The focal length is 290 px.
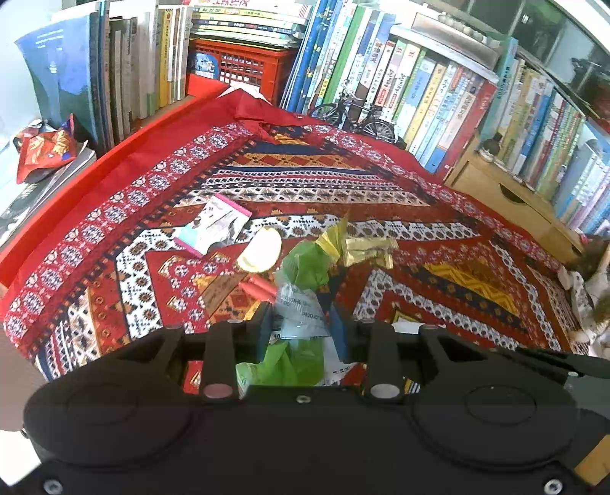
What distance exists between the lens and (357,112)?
504mm

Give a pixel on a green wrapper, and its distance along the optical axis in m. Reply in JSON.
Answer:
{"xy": [305, 266], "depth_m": 0.160}

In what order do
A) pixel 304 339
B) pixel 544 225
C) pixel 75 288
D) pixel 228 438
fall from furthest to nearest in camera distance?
pixel 544 225
pixel 75 288
pixel 304 339
pixel 228 438

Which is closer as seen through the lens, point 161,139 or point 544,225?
point 161,139

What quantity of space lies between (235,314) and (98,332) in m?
0.154

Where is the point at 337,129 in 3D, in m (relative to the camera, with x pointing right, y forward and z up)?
(0.064, 0.496, 0.204)

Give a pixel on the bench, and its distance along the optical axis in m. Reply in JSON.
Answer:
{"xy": [476, 243], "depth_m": 0.430}

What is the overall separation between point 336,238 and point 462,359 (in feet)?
0.883

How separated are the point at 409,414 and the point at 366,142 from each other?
51.5 cm

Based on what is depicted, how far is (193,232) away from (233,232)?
4.7 cm

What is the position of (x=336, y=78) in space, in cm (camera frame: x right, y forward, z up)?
(6.2, 47.1, 30.3)

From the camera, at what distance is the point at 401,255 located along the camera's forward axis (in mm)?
377

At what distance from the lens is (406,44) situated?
38.5 cm

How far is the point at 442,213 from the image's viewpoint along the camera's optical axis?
45.7 cm

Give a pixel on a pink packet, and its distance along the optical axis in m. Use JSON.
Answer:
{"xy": [214, 226], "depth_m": 0.308}

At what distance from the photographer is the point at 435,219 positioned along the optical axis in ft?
1.455

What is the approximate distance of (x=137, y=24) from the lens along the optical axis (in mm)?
316

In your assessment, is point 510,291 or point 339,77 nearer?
point 510,291

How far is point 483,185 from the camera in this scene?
0.461 meters

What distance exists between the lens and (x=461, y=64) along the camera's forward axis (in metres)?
0.355
